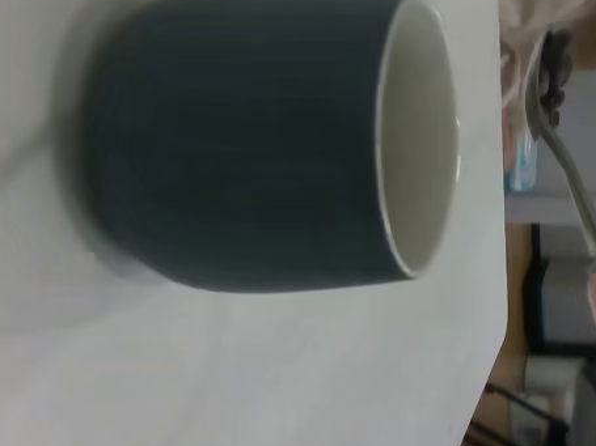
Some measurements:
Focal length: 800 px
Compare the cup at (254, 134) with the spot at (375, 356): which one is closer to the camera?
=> cup at (254, 134)
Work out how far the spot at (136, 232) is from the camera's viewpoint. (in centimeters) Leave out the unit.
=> 22.8
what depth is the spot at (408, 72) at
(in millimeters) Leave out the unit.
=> 236
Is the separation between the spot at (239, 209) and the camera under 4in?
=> Nope
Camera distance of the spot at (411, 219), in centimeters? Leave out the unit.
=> 24.0
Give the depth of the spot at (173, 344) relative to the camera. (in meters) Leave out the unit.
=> 0.280
